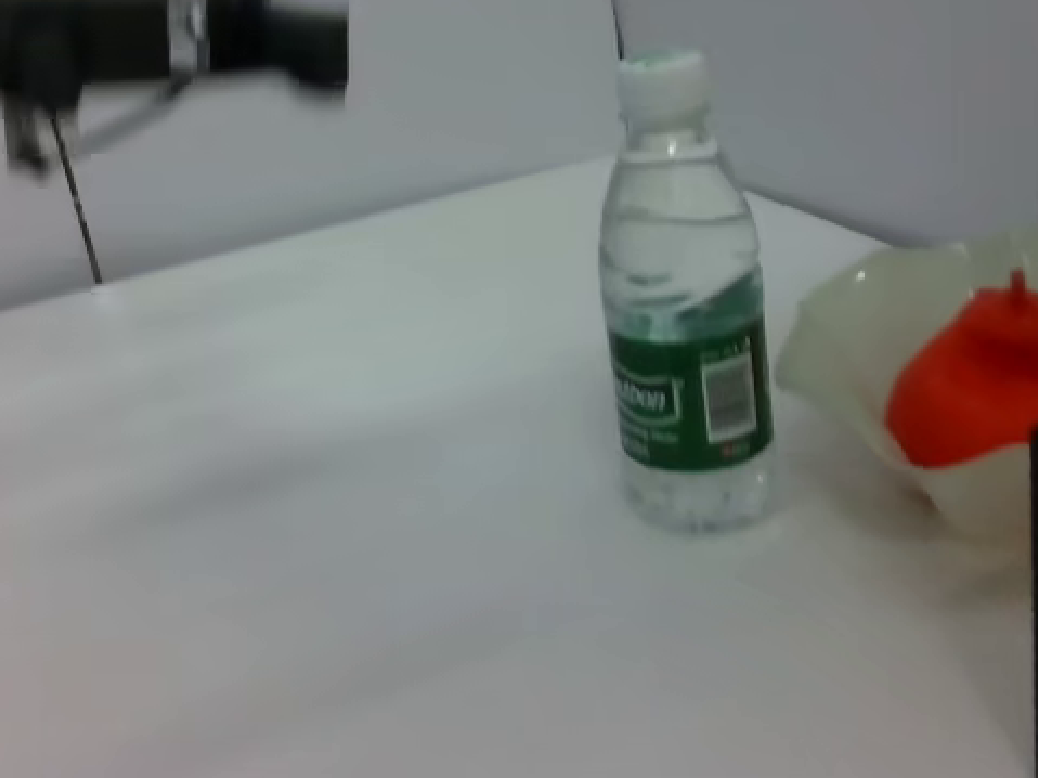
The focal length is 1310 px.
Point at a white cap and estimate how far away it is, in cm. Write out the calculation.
Position in the image: (664, 89)
Edge pixels: (621, 94), (709, 82)
Apparent size = sqrt((709 - 621)**2 + (94 - 82)**2) = 89 px
Physical size ~ 3.1 cm
Distance from the camera = focal length * physical size / apparent size = 1310 * 3.1 / 89 = 45.6 cm
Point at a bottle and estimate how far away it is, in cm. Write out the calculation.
Position in the image: (677, 252)
Edge pixels: (658, 57), (707, 529)
Apparent size = sqrt((707 - 658)**2 + (529 - 57)**2) = 475 px
Physical size ~ 17.7 cm
Distance from the camera = focal length * physical size / apparent size = 1310 * 17.7 / 475 = 48.8 cm
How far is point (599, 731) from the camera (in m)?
0.408
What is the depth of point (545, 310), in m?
0.730
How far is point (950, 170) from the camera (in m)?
0.700
